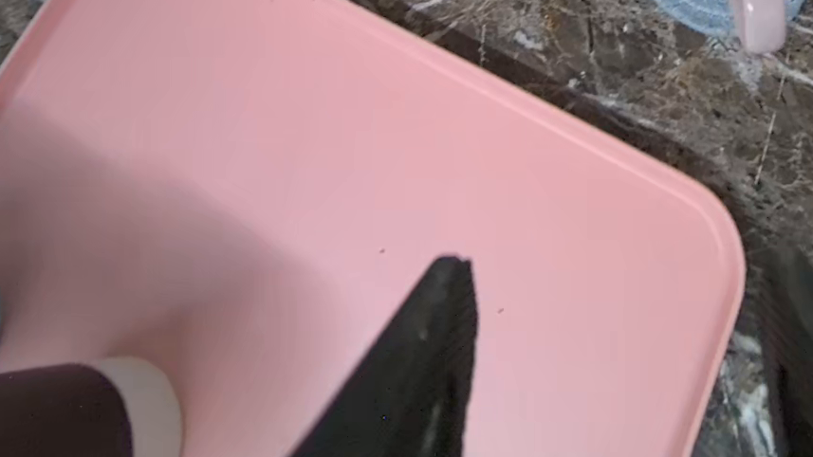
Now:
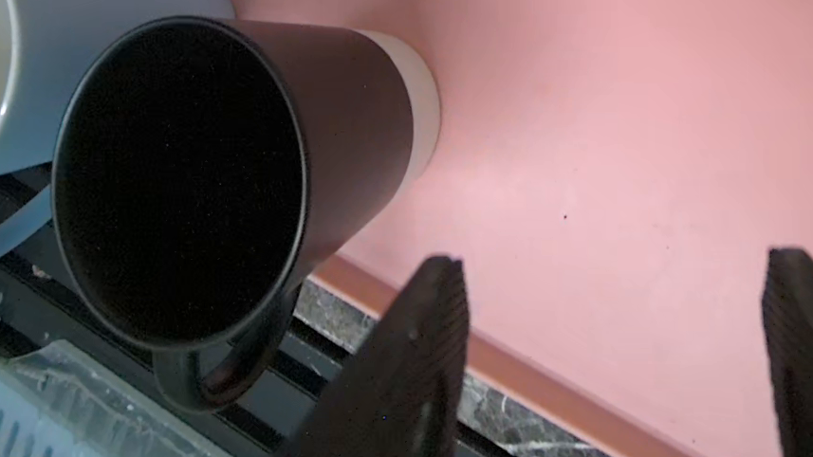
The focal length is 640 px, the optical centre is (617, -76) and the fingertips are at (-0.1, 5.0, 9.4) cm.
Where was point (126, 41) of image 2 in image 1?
out of view
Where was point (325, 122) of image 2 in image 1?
out of view
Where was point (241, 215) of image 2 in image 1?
out of view
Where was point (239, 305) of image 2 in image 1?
out of view
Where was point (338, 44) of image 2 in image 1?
[59, 400]
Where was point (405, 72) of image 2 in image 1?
[139, 417]
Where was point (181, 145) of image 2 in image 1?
out of view
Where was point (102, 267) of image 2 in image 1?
out of view
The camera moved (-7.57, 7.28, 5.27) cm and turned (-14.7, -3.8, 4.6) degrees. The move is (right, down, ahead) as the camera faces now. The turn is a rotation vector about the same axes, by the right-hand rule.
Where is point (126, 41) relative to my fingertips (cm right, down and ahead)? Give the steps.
Match in image 1: out of view, so can't triangulate
Depth by eye ≈ 19.3 cm
Right of the camera ≈ -14.9 cm
Down from the camera ≈ 3.3 cm
From the fingertips = (right, down, depth) - fingertips = (-14.9, 3.3, 19.3) - (-0.1, 5.0, 9.4) = (-14.8, -1.7, 9.9) cm
Between the fingers? no
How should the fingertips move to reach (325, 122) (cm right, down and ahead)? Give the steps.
Match in image 1: out of view, so can't triangulate
Depth by eye ≈ 19.2 cm
Right of the camera ≈ -8.8 cm
Down from the camera ≈ 5.6 cm
From the fingertips = (right, down, depth) - fingertips = (-8.8, 5.6, 19.2) - (-0.1, 5.0, 9.4) = (-8.7, 0.6, 9.8) cm
Between the fingers? no
